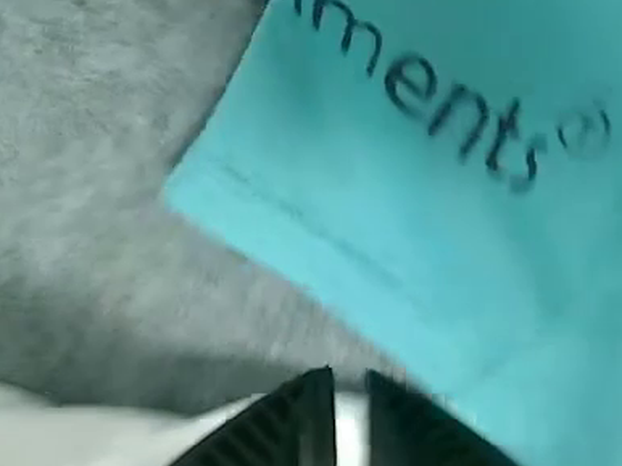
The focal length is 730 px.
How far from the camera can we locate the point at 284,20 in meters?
0.189

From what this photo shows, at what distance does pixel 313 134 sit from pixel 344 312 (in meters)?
0.049

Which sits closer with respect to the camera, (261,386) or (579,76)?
(579,76)

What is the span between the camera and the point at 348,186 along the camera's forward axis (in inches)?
7.63

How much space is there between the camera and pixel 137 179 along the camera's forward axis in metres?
0.207

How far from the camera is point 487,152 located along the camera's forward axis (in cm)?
18.4

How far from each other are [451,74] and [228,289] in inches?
3.34

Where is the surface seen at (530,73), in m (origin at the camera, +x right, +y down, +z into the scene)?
(0.054, -0.039, 0.178)

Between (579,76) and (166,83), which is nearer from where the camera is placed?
(579,76)

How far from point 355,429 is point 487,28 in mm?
110

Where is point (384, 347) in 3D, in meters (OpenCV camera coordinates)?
(0.020, 0.032, 0.201)

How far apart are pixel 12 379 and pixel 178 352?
0.054m

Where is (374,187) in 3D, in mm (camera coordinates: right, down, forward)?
(17, -12, 192)

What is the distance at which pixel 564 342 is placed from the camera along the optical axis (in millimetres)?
191

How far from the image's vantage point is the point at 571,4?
0.566 feet

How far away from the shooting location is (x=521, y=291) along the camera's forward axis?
0.623 feet

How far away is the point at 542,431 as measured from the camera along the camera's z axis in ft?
0.647

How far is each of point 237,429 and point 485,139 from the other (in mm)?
105

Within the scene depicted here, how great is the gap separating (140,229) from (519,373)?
0.113 meters

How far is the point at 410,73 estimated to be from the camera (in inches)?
7.27
